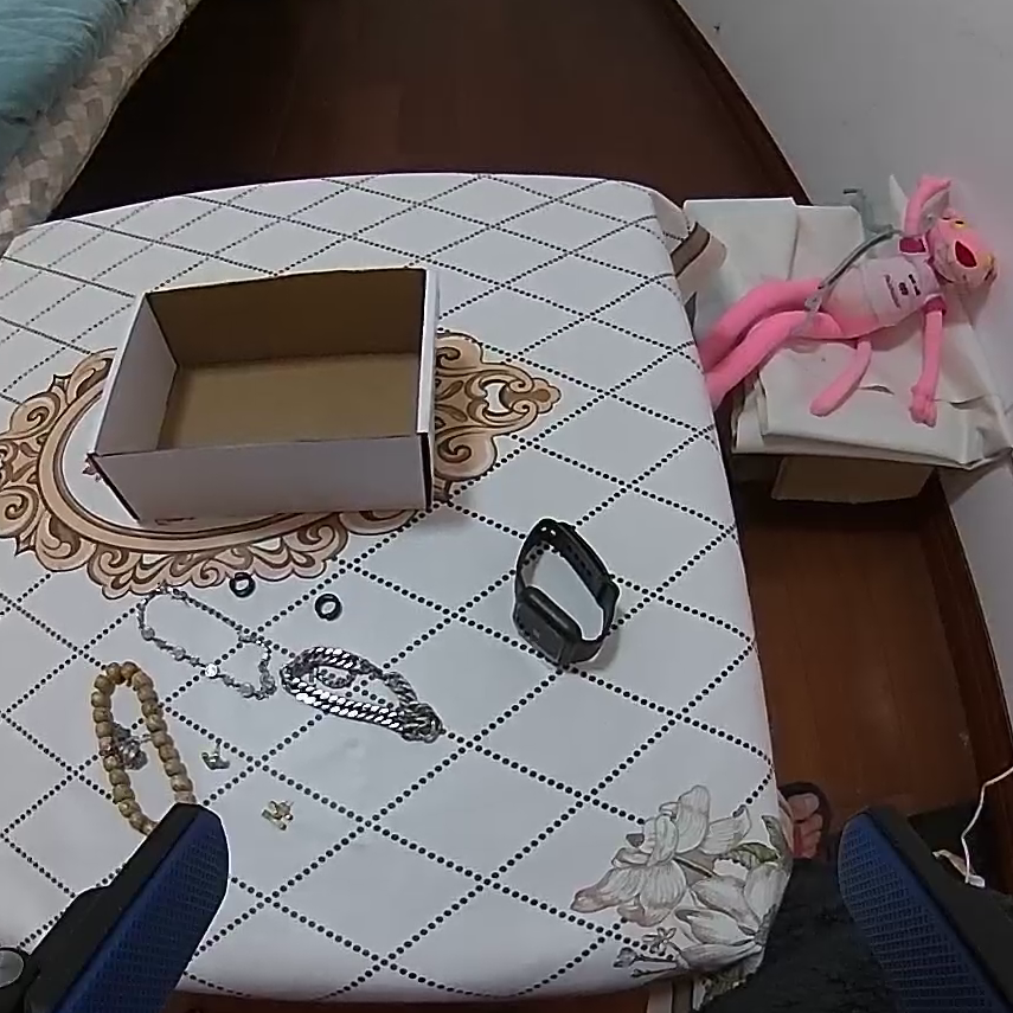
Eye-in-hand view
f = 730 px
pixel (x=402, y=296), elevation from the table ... 51 mm
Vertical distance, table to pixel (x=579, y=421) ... 0 mm
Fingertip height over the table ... 218 mm
